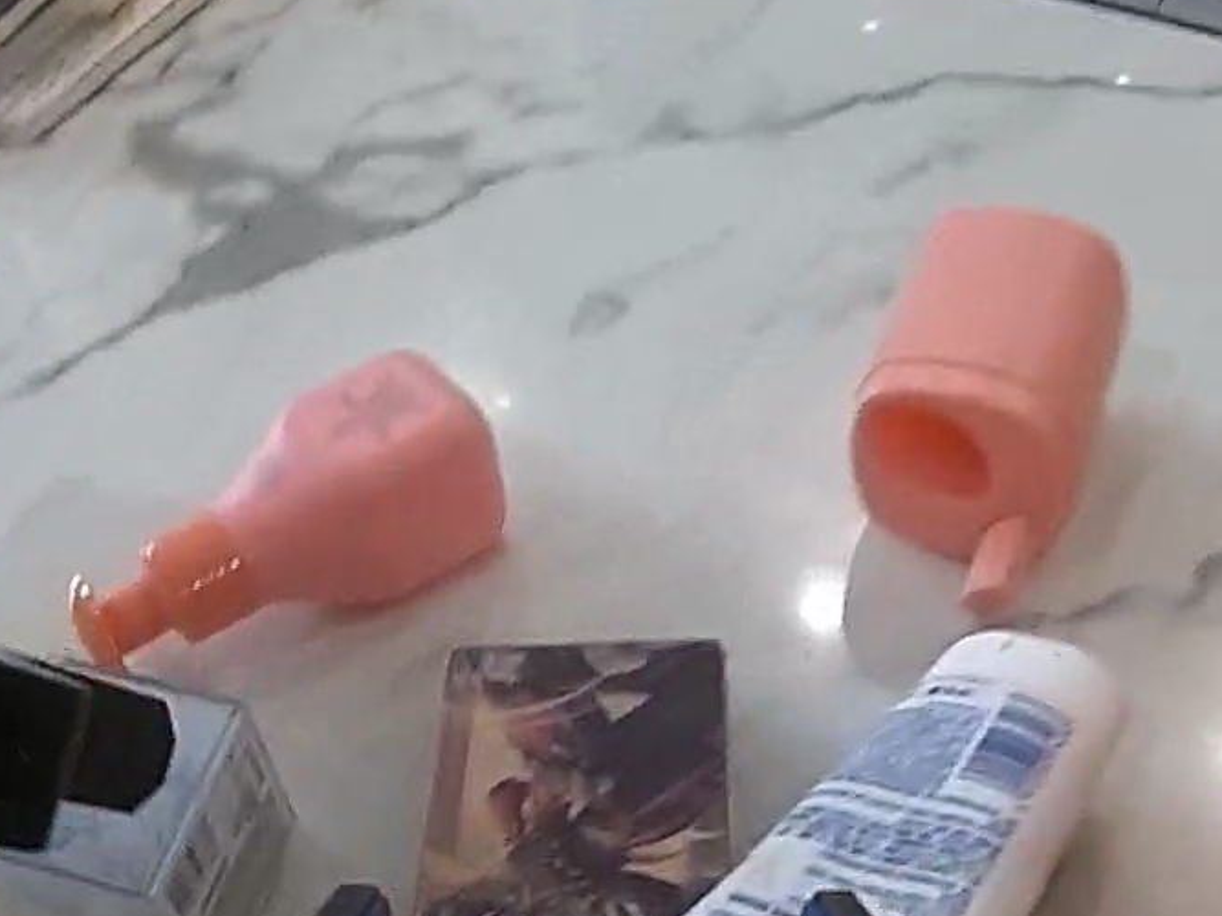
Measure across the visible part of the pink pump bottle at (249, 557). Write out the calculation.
Real span ≈ 10.3 cm
Opposite edges: (85, 648), (490, 425)
Apparent span = √((490 − 85)² + (648 − 425)²) = 462 px
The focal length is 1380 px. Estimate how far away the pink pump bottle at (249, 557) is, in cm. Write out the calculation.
Depth = focal length × real span / apparent span = 1380 × 10.3 / 462 = 30.8 cm
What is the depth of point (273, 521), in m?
0.29
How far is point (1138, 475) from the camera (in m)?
0.33
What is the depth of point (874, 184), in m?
0.42
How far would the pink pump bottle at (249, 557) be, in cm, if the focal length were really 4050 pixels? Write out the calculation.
Depth = focal length × real span / apparent span = 4050 × 10.3 / 462 = 90.3 cm
